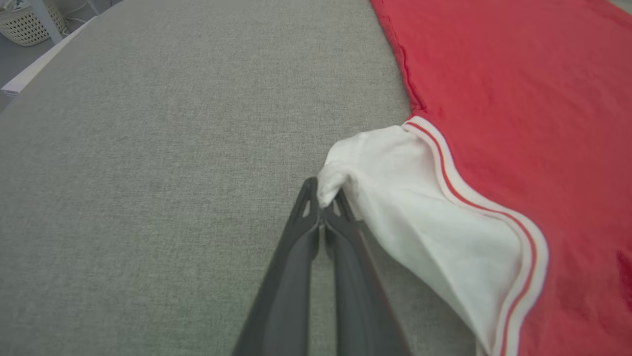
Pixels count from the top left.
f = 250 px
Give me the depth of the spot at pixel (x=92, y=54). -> 23.5 centimetres.
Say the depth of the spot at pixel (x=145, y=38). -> 24.3 centimetres.
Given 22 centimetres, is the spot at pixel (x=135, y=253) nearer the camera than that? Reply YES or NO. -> YES.
